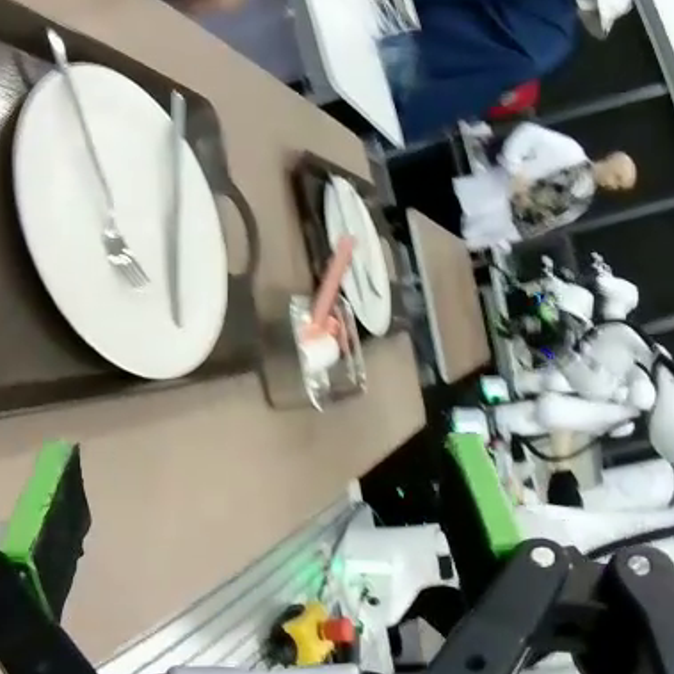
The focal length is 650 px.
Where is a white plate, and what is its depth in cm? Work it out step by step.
Pixel: (372, 308)
Opposite edges: (338, 179), (380, 335)
Size in pixels = √((380 − 338)² + (335 − 179)²) = 162 px
True size ≈ 26.1 cm
Depth = focal length × true size ÷ size in pixels = 650 × 26.1 ÷ 162 = 104.7 cm
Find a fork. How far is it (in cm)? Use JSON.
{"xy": [120, 255], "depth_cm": 49.1}
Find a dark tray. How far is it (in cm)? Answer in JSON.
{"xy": [0, 353], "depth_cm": 38.0}
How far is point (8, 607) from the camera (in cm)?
8.6
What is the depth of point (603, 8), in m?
1.817
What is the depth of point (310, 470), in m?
0.726
